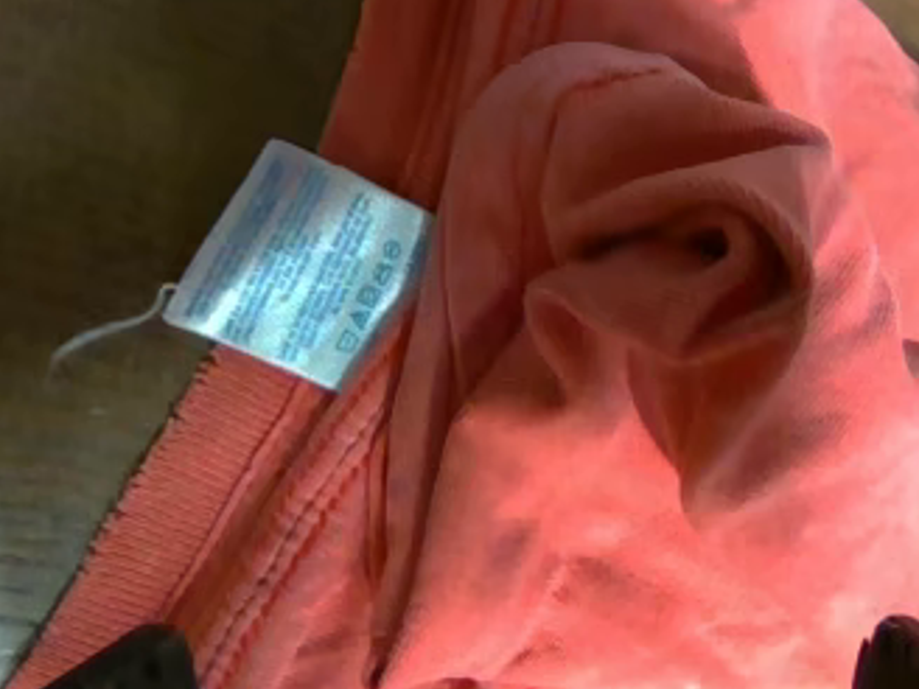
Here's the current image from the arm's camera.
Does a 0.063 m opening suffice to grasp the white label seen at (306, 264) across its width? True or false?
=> True.
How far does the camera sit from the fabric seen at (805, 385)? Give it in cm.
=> 13.7 cm.
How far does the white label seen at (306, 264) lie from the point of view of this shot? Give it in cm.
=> 13.8 cm.
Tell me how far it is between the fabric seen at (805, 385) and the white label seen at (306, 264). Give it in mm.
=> 77 mm.
